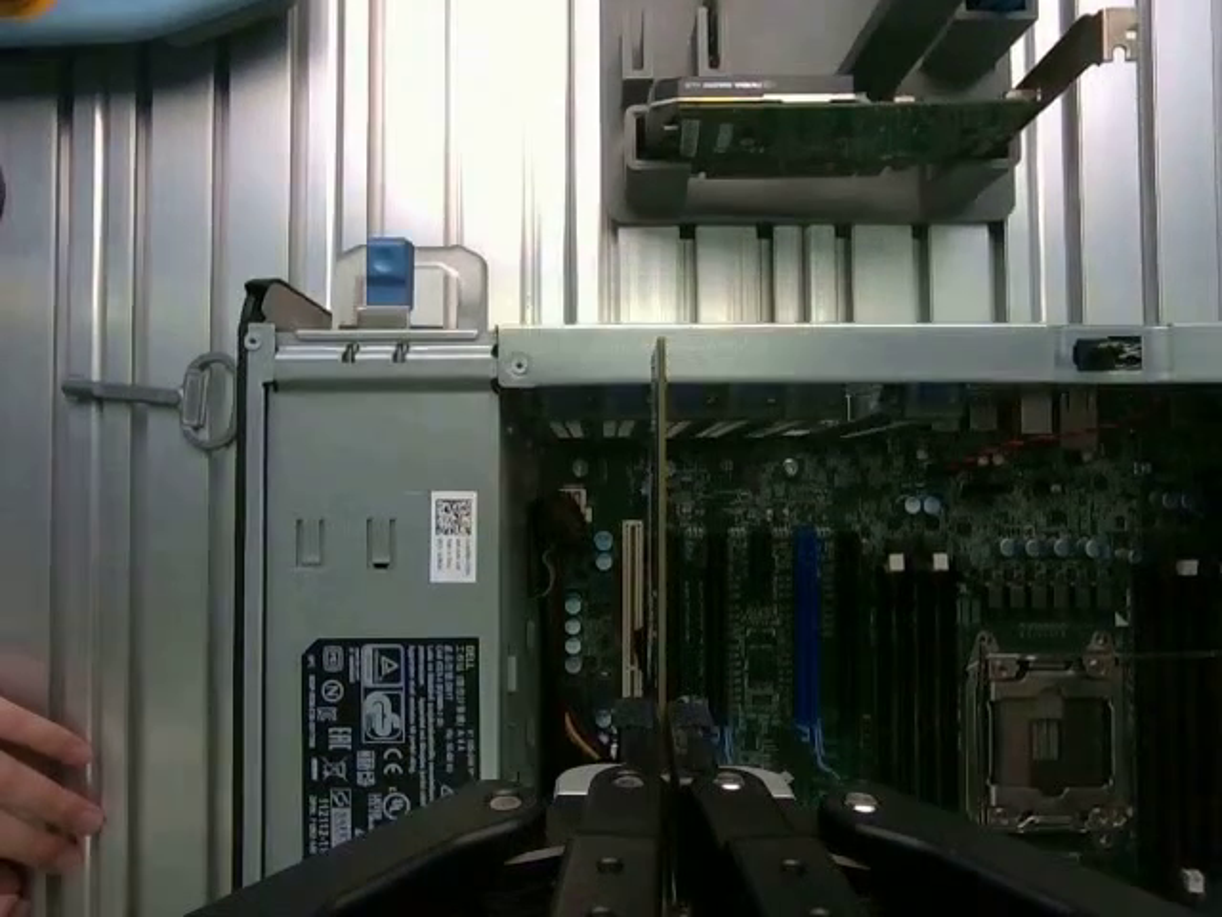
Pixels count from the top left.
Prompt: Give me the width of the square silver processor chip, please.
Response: 7.7 centimetres

